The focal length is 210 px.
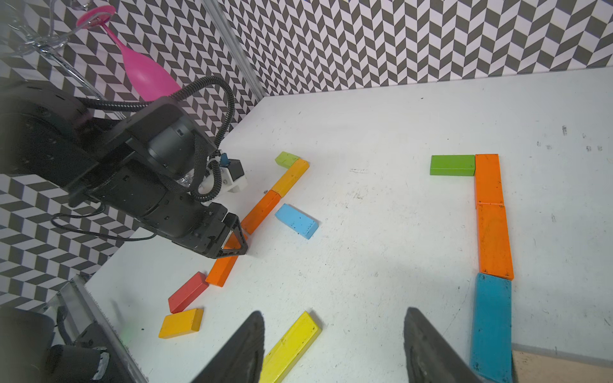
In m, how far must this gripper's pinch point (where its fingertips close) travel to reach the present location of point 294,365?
0.201

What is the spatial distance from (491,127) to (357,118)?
0.829 ft

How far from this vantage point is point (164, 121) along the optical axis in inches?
8.48

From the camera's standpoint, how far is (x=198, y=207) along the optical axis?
0.293 metres

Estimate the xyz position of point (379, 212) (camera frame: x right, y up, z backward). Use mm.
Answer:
(94, -20, -331)

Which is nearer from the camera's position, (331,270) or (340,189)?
(331,270)

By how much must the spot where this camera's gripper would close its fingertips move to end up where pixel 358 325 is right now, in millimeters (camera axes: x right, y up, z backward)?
(40, -87, -155)

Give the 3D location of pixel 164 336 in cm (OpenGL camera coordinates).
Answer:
(-23.0, -19.0, -31.6)

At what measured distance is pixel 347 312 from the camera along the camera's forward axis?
0.261m

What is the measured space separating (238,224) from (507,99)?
1.717 feet

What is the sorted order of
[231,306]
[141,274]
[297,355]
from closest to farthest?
[297,355] → [231,306] → [141,274]

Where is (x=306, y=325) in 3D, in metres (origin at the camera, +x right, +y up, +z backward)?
(-0.015, -0.142, -0.258)

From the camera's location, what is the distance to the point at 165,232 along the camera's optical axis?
27.3 cm

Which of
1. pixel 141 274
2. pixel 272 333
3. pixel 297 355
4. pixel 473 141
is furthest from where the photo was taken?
pixel 141 274

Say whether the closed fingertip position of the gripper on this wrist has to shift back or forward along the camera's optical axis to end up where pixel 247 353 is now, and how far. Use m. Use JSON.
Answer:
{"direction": "back", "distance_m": 0.018}

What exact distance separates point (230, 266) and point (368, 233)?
0.760 ft

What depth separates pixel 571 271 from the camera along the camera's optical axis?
0.217m

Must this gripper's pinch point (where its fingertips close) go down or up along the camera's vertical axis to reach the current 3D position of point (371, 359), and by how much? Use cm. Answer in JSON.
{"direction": "down", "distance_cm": 10.8}

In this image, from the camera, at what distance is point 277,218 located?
38.5cm

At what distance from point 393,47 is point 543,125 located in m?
0.322

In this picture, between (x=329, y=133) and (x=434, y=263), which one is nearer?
(x=434, y=263)

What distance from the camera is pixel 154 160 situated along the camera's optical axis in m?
0.214

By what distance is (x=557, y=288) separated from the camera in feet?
0.697

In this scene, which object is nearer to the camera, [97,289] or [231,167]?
[231,167]

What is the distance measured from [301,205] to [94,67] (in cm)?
58.6

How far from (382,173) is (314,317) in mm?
242

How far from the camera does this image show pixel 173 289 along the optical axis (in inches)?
14.61
